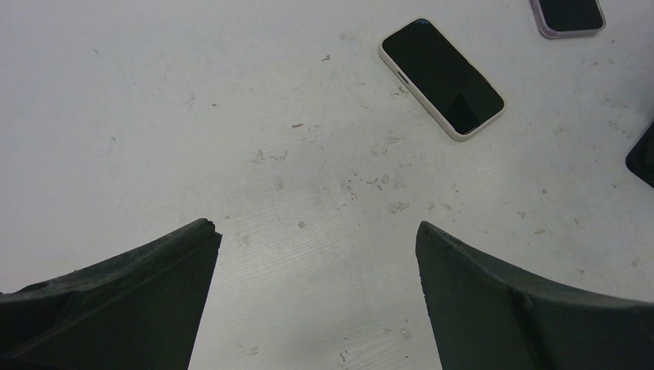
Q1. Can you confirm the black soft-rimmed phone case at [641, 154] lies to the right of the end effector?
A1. yes

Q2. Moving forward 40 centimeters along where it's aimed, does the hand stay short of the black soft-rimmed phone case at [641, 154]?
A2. no

